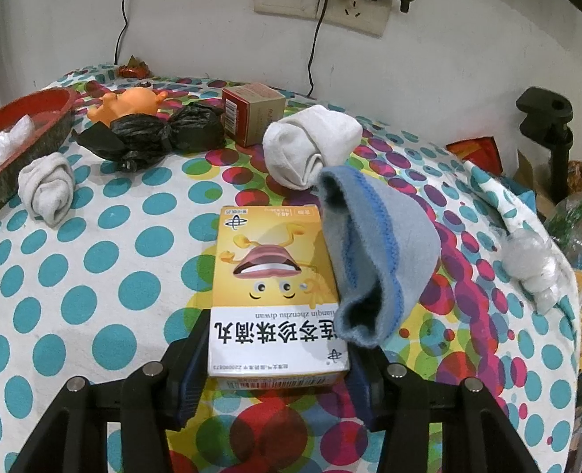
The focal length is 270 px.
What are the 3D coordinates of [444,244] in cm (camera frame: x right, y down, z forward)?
(12.0, 0.5, 18.9)

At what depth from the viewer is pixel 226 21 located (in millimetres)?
289

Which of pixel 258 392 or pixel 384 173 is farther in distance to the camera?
pixel 384 173

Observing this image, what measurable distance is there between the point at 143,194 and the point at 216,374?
0.15 metres

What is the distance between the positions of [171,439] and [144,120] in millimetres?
218

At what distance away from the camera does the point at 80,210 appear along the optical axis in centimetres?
15.4

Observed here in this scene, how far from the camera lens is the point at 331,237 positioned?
113 millimetres

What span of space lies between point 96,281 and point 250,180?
130 mm

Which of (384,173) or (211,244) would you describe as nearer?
(211,244)

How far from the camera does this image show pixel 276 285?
10.7cm

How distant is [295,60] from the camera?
1.027ft

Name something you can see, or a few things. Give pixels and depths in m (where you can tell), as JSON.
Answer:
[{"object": "orange toy", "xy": [128, 104], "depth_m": 0.191}, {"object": "larger white rolled sock", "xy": [310, 146], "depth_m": 0.178}, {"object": "tray", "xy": [4, 186]}, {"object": "grey rolled sock", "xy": [46, 186], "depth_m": 0.131}, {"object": "clear wad", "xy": [532, 266]}, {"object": "brown carton", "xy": [253, 112], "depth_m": 0.208}]

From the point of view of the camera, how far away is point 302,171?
0.584 feet

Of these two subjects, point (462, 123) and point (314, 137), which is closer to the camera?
point (314, 137)

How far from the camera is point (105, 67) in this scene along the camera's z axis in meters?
0.34

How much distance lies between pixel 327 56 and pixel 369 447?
0.39m

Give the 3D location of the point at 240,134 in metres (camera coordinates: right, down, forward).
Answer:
(-0.043, -0.090, 0.225)

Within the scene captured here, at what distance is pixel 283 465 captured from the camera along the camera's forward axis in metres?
0.08
